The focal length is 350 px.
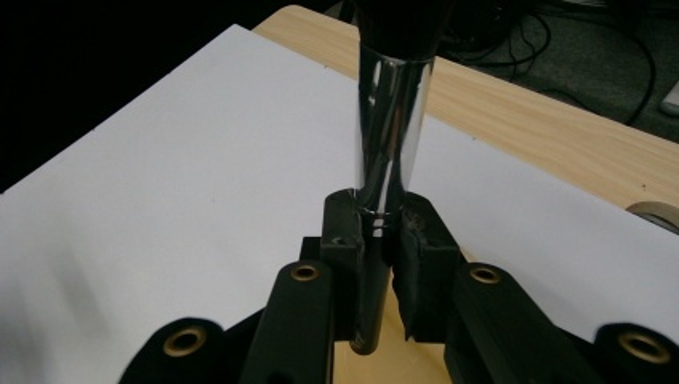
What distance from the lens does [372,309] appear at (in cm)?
10.2

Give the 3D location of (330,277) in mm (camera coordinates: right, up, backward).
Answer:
(-2, -17, -68)

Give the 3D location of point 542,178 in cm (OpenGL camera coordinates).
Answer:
(16.4, 1.1, -27.9)

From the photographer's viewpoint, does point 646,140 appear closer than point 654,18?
Yes

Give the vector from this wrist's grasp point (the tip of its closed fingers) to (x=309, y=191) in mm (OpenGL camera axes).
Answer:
(-36, 7, -211)

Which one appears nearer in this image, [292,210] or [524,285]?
[524,285]

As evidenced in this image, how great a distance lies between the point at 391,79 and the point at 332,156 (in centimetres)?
27.3

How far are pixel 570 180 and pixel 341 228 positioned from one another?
0.294 m

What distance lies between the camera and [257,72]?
44.1 centimetres

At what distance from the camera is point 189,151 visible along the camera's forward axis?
1.290 feet

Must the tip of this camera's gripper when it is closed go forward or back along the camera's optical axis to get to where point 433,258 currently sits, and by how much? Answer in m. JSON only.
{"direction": "back", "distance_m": 0.040}

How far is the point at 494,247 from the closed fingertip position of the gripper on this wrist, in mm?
183

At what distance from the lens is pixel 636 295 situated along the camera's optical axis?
0.722 ft

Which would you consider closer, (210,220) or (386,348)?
(386,348)

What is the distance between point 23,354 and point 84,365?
7.0 cm

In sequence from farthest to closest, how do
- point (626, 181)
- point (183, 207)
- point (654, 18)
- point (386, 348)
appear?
point (654, 18) > point (183, 207) > point (626, 181) > point (386, 348)

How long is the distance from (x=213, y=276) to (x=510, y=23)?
58.33 inches

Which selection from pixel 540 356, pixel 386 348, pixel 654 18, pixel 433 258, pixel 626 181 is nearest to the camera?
pixel 540 356

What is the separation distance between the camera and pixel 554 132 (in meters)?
0.326

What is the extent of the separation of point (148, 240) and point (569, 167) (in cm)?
39.7

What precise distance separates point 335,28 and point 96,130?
1.143ft

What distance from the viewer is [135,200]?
0.373 metres

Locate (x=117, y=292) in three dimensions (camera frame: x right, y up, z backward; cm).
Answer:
(-20.3, -9.2, -31.7)

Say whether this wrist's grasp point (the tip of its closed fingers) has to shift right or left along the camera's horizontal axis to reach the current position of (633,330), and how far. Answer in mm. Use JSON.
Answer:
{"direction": "right", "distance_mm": 40}

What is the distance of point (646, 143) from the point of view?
30.0 centimetres

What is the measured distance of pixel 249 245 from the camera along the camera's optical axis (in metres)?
0.308

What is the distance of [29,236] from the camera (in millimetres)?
381
